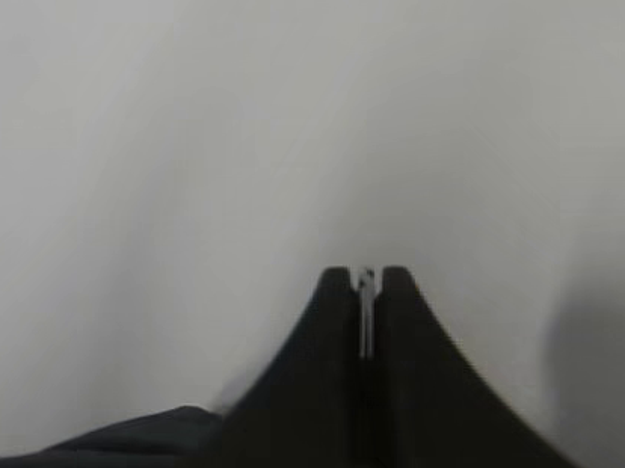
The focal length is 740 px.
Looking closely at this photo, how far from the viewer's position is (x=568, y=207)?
0.638 feet

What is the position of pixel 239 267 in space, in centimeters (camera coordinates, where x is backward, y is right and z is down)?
(-24.8, -2.4, 1.1)

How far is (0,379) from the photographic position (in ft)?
0.971

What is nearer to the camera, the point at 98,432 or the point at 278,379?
the point at 278,379

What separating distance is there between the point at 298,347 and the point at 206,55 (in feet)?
0.658

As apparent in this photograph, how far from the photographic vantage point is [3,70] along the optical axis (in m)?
0.335

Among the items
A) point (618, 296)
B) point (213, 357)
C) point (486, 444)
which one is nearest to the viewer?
point (486, 444)

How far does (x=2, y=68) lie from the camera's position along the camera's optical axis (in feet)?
1.102

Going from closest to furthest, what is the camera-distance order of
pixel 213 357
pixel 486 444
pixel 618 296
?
pixel 486 444 → pixel 618 296 → pixel 213 357

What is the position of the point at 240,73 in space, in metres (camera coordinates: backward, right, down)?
(-0.264, -0.026, -0.058)

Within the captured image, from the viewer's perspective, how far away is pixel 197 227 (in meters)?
0.261

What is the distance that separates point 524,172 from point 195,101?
12.8 cm

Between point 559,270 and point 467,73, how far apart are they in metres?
0.066

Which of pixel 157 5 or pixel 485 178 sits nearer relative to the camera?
pixel 485 178

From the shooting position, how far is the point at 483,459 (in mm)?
71

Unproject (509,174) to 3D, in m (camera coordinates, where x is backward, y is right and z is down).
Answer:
(-0.205, 0.055, -0.017)

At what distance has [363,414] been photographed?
110mm

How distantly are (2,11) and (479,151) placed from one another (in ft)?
0.803

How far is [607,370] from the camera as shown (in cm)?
18.1

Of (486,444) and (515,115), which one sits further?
(515,115)

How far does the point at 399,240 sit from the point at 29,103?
18.7 centimetres

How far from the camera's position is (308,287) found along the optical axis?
23.2 cm

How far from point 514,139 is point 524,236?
1.12 inches
